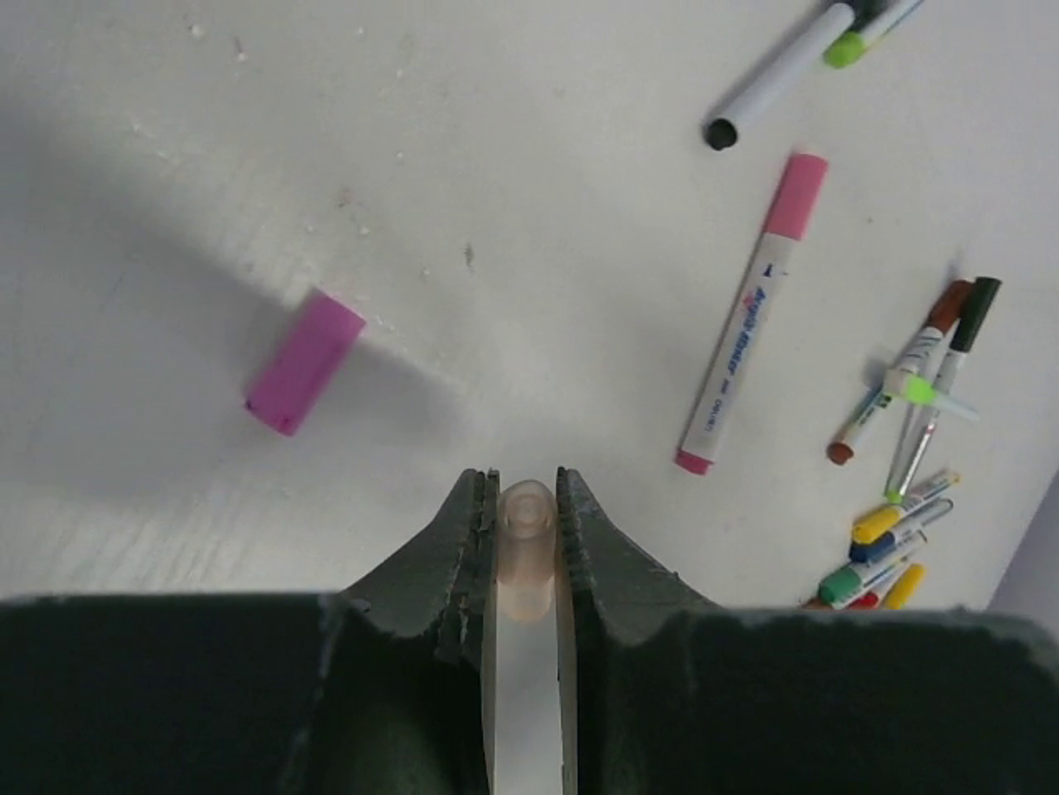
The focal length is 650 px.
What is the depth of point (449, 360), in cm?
16.9
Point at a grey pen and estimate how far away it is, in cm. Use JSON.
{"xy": [914, 446], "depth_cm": 38.3}
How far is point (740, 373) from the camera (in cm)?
23.7
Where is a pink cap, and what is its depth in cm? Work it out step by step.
Pixel: (806, 169)
Edges: (782, 235), (810, 156)
Apparent size = sqrt((810 - 782)^2 + (235 - 156)^2) = 84 px
True size: about 3.0 cm
Depth = focal length * true size / apparent size = 650 * 3.0 / 84 = 23.2 cm
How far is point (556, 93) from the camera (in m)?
0.164
